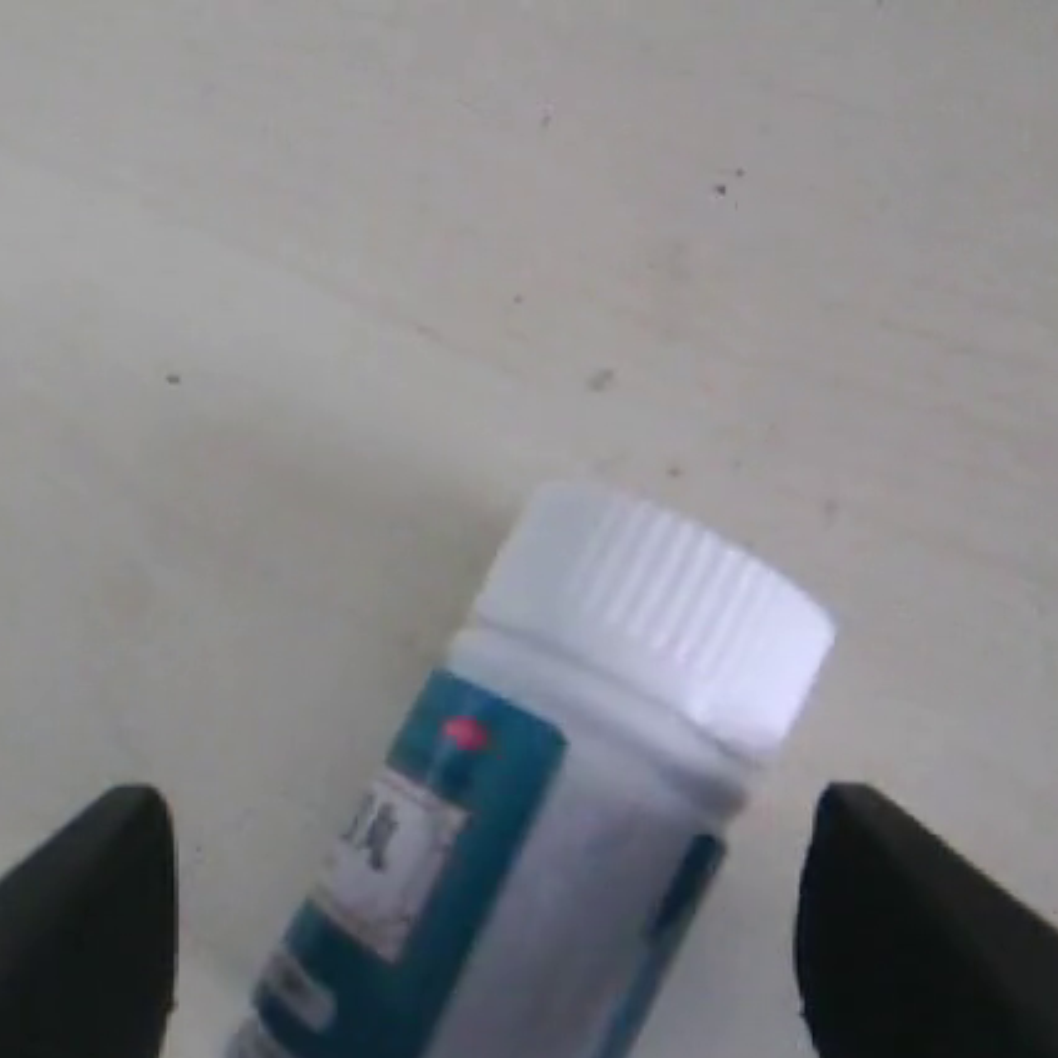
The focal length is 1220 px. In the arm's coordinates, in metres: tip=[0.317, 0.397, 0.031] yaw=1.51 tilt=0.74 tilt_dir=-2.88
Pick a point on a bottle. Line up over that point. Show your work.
Bottle: at (510, 858)
Spot straight below the gripper: (487, 869)
Offset right in the picture ≈ 0.006 m
Offset up in the picture ≈ -0.001 m
Picture right, in the arm's axes = (cos(yaw), sin(yaw)) = (cos(1.51), sin(1.51)) = (0.061, 0.998)
Picture up, in the arm's axes = (-sin(yaw), cos(yaw)) = (-0.998, 0.061)
Move = offset right * picture right + offset up * picture up = 0.006 * (0.061, 0.998) + (-0.001) * (-0.998, 0.061) = (0.001, 0.006) m
Target = tip + move = (0.317, 0.397) + (0.001, 0.006) = (0.318, 0.403) m
Distance to move = sqrt(0.001^2 + 0.006^2) = 0.006 m
Lined up before the move (within 0.02 m)? 0.006 < 0.02, so yes
